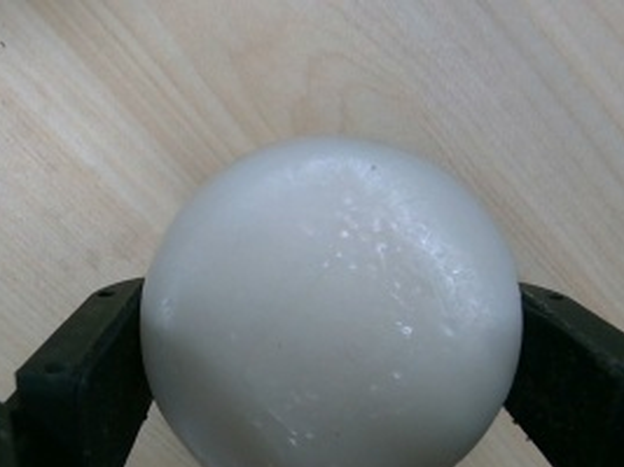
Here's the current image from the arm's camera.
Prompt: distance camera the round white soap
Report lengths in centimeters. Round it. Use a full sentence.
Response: The round white soap has a depth from the camera of 7 cm.

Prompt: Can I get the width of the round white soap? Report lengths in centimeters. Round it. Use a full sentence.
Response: The real-world width of the round white soap is close to 6 cm.

